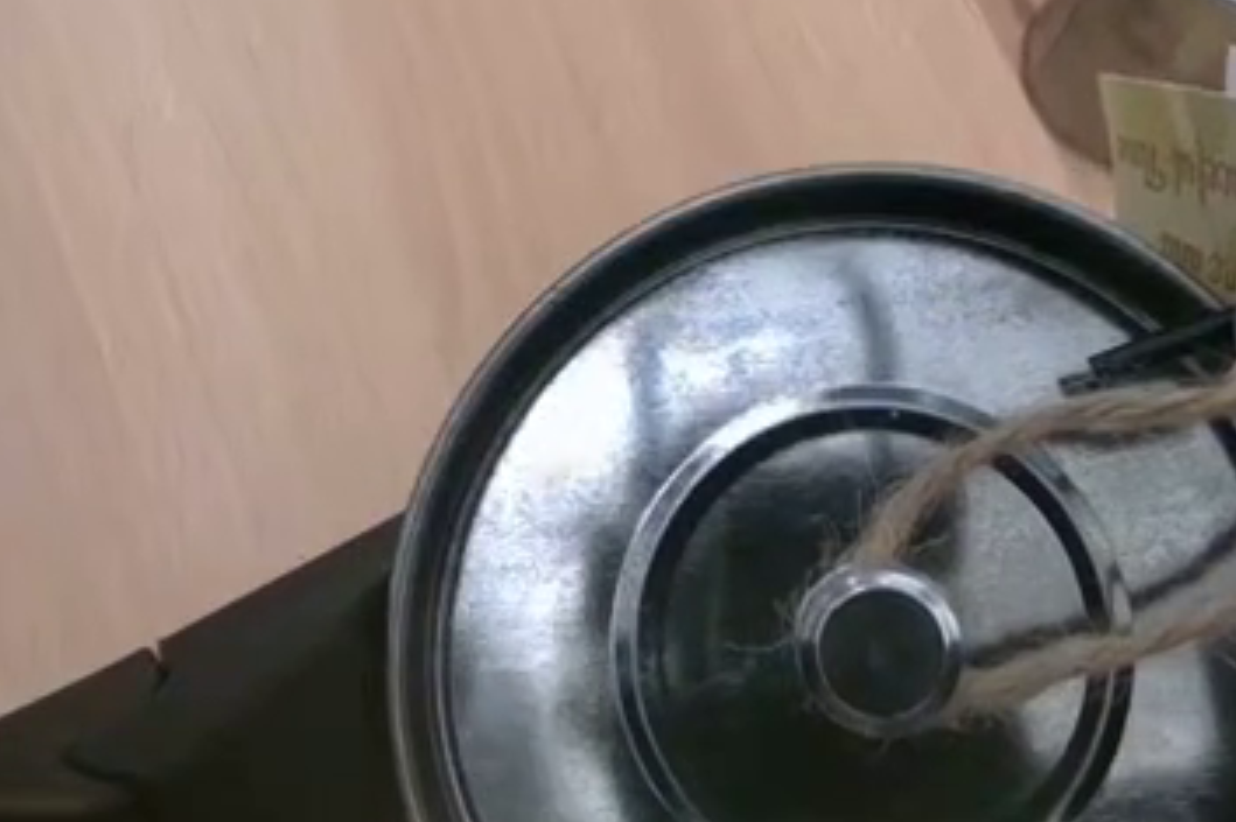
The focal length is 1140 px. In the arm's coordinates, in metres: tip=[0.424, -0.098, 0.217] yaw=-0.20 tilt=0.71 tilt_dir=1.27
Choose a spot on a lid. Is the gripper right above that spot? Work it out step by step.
Lid: pixel (894, 631)
Going straight down, the gripper lands at: (854, 548)
Gap right in the image ~ -0.001 m
Gap up in the image ~ -0.010 m
Image right, in the arm's axes = (cos(yaw), sin(yaw)) = (cos(-0.20), sin(-0.20)) = (0.980, -0.199)
Image up, in the arm's axes = (-sin(yaw), cos(yaw)) = (0.199, 0.980)
Move = gap right * image right + gap up * image up = -0.001 * (0.980, -0.199) + (-0.010) * (0.199, 0.980) = (-0.003, -0.010) m
Goal = tip + move = (0.424, -0.098) + (-0.003, -0.010) = (0.421, -0.108) m
Distance to move = sqrt((-0.003)**2 + (-0.010)**2) = 0.010 m
Lined up (within 0.02 m)? 0.010 < 0.02, so yes
